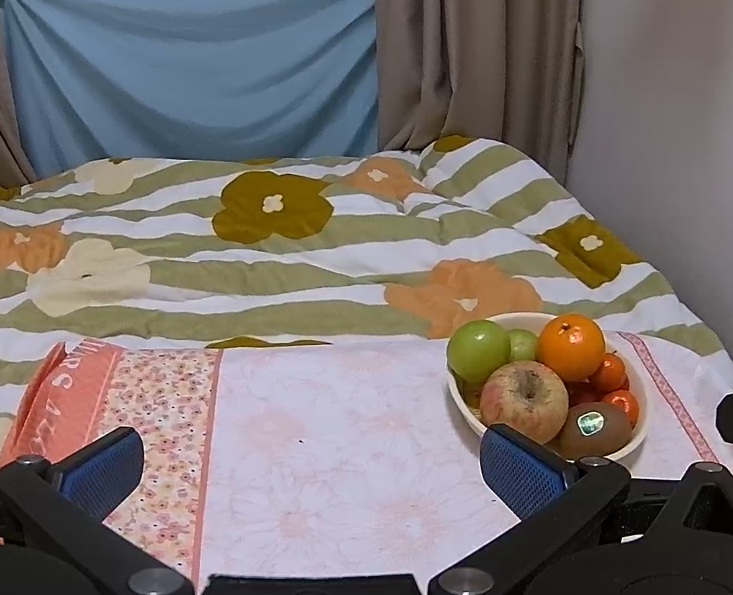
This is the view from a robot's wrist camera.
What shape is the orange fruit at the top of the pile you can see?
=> It is round, like a ball.
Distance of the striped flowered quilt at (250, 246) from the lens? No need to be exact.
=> approx. 1.01 m
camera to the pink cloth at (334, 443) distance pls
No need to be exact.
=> approx. 0.42 m
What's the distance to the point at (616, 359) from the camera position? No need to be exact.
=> approx. 0.43 m
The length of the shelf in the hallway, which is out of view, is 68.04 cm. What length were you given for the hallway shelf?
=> The hallway shelf is 68.04 cm long.
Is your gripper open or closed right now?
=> Wide open
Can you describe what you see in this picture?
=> A bowl of mixed fruit sits on a pink and white floral cloth in front of your gripper, with a striped, flowered quilt and curtains behind it.
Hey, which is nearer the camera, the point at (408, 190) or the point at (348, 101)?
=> the point at (408, 190)
